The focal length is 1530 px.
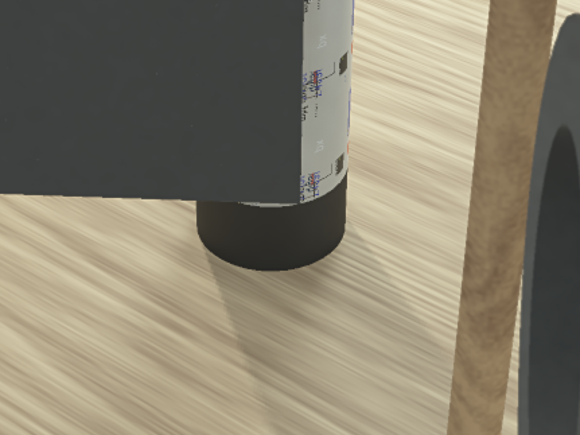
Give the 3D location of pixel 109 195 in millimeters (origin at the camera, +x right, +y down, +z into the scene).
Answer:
(-71, -9, 607)

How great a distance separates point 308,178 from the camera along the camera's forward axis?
72.3 centimetres

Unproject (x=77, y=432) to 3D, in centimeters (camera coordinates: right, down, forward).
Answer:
(-9.2, 9.3, 66.6)

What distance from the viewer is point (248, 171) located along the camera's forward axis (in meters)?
0.597

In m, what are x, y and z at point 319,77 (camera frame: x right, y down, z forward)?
(0.013, -0.063, 0.691)

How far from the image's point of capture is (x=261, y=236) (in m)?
0.739

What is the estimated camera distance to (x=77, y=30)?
560 millimetres

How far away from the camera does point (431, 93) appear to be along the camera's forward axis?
2.881ft

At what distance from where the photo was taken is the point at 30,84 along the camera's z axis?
1.889 ft

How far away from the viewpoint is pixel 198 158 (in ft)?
1.948

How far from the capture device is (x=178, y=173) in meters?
0.598

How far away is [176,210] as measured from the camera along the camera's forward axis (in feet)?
2.590
